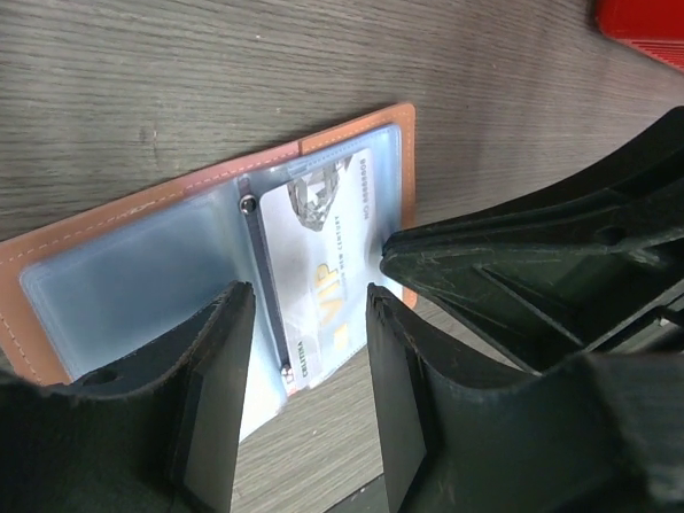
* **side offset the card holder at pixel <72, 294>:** 62 millimeters to the left
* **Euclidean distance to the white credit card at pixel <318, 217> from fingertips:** 29 millimeters
